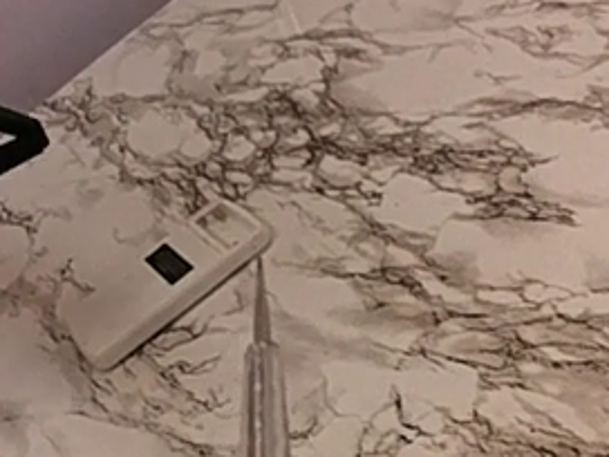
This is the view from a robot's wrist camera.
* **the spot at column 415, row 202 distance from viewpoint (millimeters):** 457
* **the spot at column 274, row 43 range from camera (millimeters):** 661
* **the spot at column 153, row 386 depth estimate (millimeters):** 419
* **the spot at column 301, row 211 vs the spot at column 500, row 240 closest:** spot at column 500, row 240
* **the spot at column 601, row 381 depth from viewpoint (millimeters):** 330
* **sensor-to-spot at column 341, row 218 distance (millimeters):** 468
